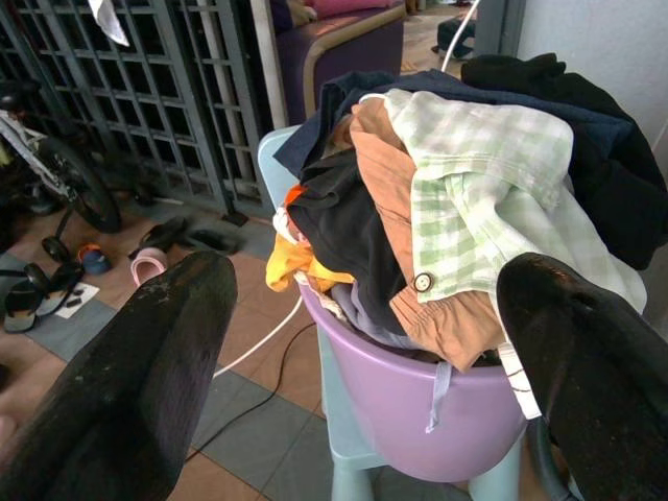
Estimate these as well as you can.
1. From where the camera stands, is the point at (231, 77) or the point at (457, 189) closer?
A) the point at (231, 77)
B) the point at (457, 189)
B)
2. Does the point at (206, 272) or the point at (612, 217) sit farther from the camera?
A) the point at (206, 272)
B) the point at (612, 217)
B)
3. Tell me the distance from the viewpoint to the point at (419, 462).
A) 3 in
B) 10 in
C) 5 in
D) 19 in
D)
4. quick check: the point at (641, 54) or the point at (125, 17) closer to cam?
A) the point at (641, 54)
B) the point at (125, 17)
A)
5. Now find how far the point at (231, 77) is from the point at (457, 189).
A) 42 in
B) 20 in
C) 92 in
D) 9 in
A)
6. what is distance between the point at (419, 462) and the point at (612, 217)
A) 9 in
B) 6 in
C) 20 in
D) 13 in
D)
